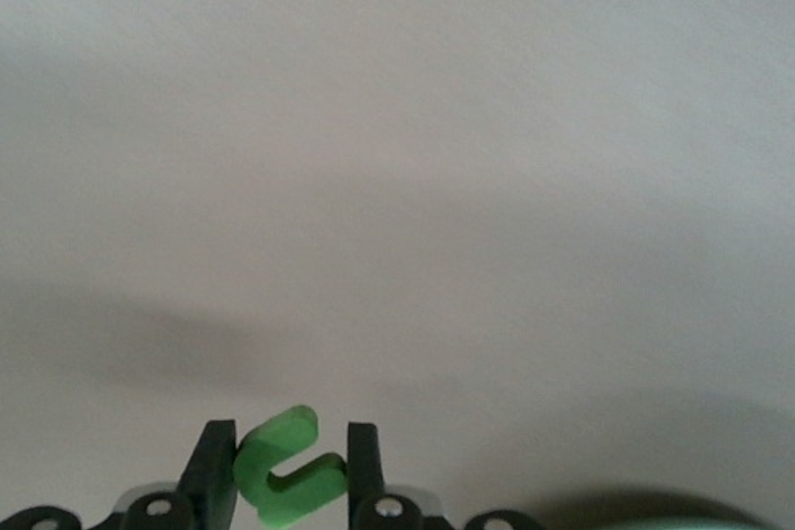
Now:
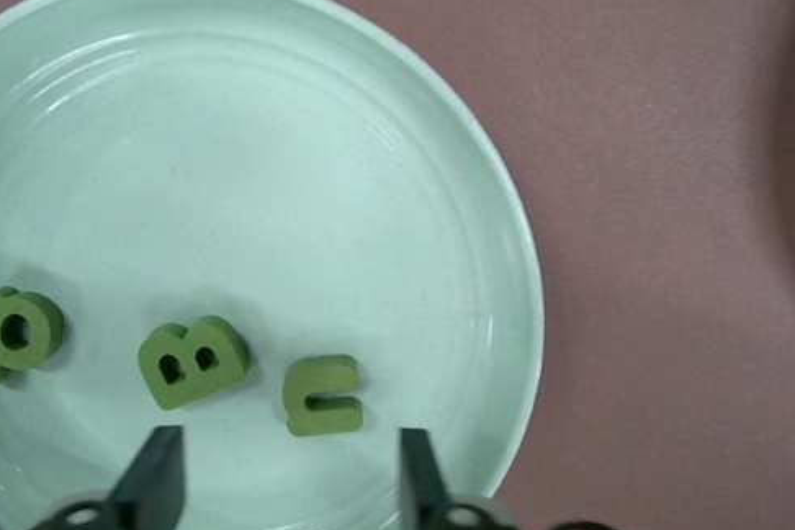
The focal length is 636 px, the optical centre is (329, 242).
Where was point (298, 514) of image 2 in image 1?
out of view
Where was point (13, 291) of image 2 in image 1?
out of view
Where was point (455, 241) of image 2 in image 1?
out of view
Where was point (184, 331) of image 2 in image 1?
out of view
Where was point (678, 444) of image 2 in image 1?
out of view
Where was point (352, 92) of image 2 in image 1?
out of view
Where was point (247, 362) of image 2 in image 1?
out of view
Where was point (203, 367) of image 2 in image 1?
out of view
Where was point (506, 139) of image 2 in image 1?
out of view
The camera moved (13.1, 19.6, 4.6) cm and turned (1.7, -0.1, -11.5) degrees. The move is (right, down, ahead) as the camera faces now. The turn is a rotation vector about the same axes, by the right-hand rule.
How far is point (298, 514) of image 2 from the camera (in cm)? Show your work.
Match in image 1: out of view, so can't triangulate
Estimated depth ≈ 21.0 cm
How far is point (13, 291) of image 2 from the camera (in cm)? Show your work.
Match in image 1: out of view, so can't triangulate
Estimated depth ≈ 19.9 cm
